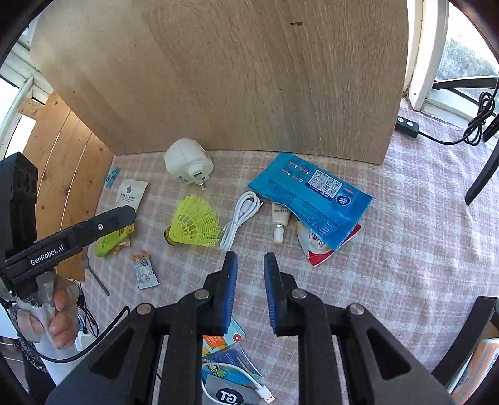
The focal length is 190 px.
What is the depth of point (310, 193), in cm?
19.7
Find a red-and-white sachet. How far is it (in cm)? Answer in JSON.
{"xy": [320, 248], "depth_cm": 18.9}
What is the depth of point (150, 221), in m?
0.29
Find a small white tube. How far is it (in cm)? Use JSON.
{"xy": [279, 223], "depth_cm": 20.4}
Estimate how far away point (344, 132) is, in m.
0.17
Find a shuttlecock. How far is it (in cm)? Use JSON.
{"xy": [195, 226], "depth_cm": 22.1}
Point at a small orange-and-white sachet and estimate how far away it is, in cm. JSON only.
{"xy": [143, 271], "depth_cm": 26.0}
